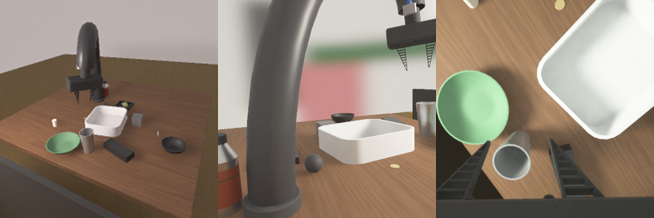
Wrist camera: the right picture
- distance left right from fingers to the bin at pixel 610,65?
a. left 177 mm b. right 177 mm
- b
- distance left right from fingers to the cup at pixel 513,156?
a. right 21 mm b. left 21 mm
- b
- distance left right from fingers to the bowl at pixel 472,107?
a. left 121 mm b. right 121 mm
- a
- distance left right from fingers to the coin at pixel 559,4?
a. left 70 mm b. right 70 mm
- b
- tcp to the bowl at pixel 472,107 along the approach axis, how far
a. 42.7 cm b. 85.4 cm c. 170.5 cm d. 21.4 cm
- d
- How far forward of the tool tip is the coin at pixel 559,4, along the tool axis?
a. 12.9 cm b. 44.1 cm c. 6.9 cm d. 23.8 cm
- d
